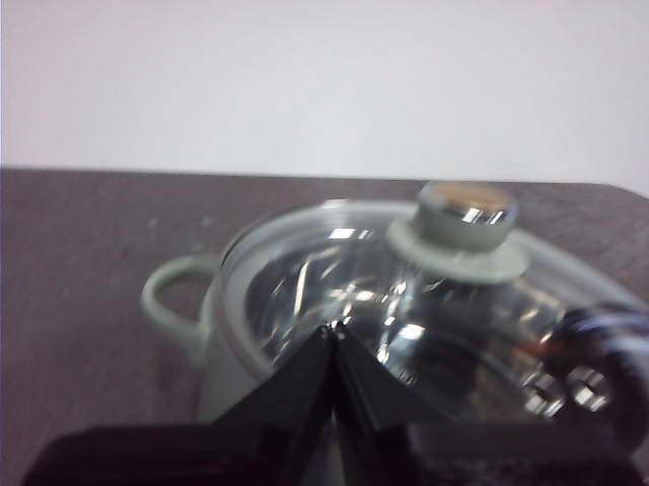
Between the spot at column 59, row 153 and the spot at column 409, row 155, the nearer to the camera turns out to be the spot at column 59, row 153.
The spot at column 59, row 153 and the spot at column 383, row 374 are 28.9 in apart.
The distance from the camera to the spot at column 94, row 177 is 26.6 in.
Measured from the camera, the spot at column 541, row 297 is 12.0 in away.
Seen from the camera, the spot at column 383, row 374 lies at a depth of 3.8 in.
